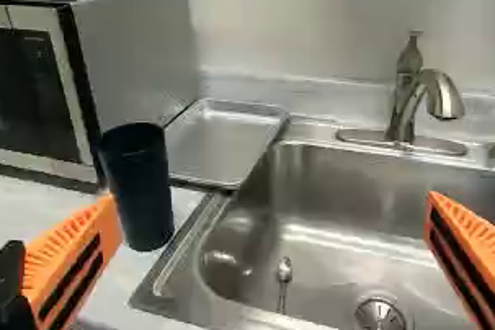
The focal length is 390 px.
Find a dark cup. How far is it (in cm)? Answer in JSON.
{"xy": [146, 177], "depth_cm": 50.2}
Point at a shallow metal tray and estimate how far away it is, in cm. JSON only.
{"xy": [218, 139], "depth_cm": 83.6}
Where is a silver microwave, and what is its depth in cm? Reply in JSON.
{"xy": [4, 82], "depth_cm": 60.8}
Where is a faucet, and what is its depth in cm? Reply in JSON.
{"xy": [433, 84], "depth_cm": 58.2}
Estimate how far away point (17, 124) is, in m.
0.645
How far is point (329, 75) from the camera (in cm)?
90.8
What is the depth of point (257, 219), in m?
0.758
